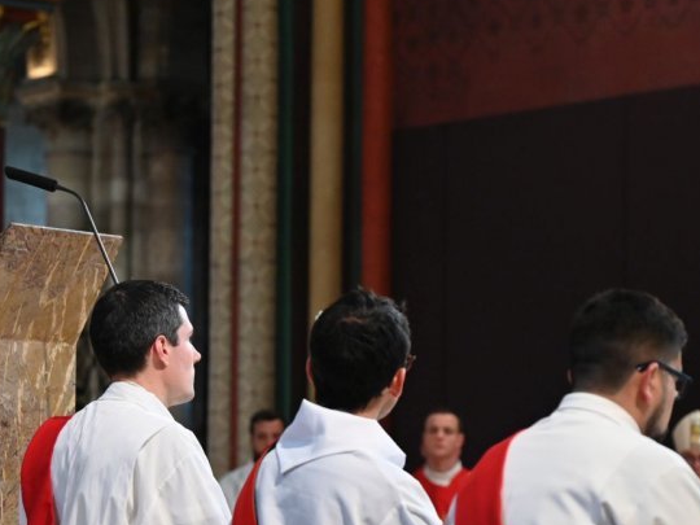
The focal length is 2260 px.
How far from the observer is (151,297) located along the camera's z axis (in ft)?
13.6

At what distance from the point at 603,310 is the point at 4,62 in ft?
32.2

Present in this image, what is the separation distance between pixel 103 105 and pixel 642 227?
8058 mm

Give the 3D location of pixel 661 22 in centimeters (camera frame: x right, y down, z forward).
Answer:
(128, -98, 931)

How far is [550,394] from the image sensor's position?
9686 mm

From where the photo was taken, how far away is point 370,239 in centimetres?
1033

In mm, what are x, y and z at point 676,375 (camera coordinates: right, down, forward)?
(464, 160, 3210)

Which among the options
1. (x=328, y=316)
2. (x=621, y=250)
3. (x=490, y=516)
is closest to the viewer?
(x=490, y=516)

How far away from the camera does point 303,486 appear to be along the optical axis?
366 centimetres

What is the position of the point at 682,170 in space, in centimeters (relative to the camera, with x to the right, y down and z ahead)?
(135, -37, 916)

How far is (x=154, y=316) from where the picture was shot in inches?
163

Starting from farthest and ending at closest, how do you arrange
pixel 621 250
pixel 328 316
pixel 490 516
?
1. pixel 621 250
2. pixel 328 316
3. pixel 490 516

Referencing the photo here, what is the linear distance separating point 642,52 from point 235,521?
596 cm

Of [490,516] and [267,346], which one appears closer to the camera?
[490,516]

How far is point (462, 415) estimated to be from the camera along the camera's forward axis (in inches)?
394

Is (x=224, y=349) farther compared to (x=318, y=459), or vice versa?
(x=224, y=349)

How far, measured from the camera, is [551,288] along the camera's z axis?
381 inches

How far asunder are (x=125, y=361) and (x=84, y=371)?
1047 cm

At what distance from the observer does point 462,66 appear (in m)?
10.1

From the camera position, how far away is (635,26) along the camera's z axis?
9.40 meters

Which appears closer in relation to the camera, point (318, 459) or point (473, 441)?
point (318, 459)

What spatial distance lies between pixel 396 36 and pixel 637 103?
1.50 meters

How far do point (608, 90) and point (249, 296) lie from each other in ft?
6.97
